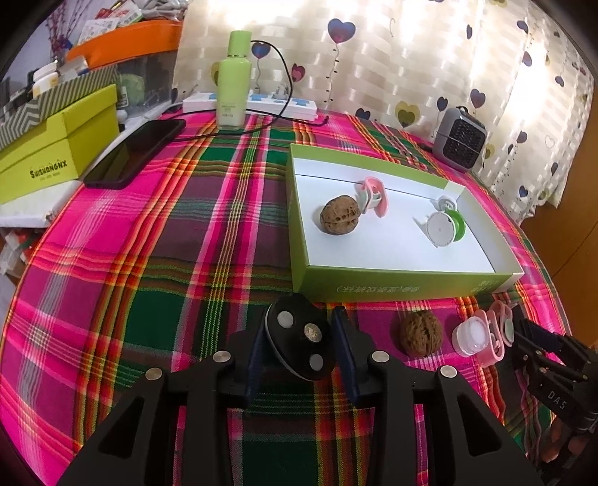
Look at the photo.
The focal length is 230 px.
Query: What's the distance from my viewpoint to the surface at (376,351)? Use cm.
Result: 7.9 cm, roughly.
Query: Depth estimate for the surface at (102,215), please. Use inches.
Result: It's roughly 5.9 in from the lens.
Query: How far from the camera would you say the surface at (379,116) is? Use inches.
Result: Roughly 19.4 in from the viewpoint.
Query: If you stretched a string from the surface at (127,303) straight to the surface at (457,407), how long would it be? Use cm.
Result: I get 16.9 cm.
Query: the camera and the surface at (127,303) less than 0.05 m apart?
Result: no
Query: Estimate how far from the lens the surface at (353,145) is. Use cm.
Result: Roughly 30.6 cm from the viewpoint.
